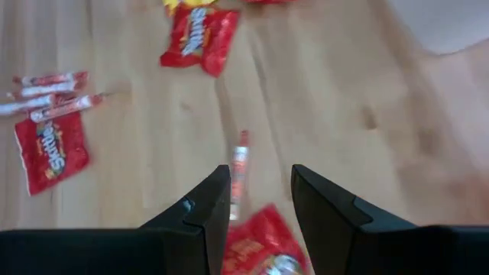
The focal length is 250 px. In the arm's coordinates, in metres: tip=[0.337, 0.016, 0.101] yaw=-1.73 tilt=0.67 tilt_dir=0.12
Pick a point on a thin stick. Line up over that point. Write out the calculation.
Thin stick: at (238, 172)
Going straight down, the gripper lands at: (283, 193)
Error right in the picture ~ -0.039 m
Error up in the picture ~ 0.019 m
Picture right, in the arm's axes = (cos(yaw), sin(yaw)) = (cos(-1.73), sin(-1.73)) = (-0.159, -0.987)
Picture up, in the arm's axes = (-sin(yaw), cos(yaw)) = (0.987, -0.159)
Move = error right * picture right + error up * picture up = -0.039 * (-0.159, -0.987) + 0.019 * (0.987, -0.159) = (0.025, 0.035) m
New position = tip + move = (0.337, 0.016) + (0.025, 0.035) = (0.362, 0.051) m
Distance to move = sqrt(0.025**2 + 0.035**2) = 0.043 m
Lined up before moving (within 0.02 m)? 0.043 >= 0.02, so no
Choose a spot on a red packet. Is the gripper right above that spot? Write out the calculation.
Red packet: at (260, 248)
Going straight down, the gripper lands at: (283, 193)
Error right in the picture ~ -0.019 m
Error up in the picture ~ -0.043 m
Picture right, in the arm's axes = (cos(yaw), sin(yaw)) = (cos(-1.73), sin(-1.73)) = (-0.159, -0.987)
Picture up, in the arm's axes = (-sin(yaw), cos(yaw)) = (0.987, -0.159)
Move = error right * picture right + error up * picture up = -0.019 * (-0.159, -0.987) + (-0.043) * (0.987, -0.159) = (-0.039, 0.026) m
New position = tip + move = (0.337, 0.016) + (-0.039, 0.026) = (0.298, 0.042) m
Distance to move = sqrt((-0.039)**2 + 0.026**2) = 0.047 m
Lined up (within 0.02 m)? 0.047 >= 0.02, so no
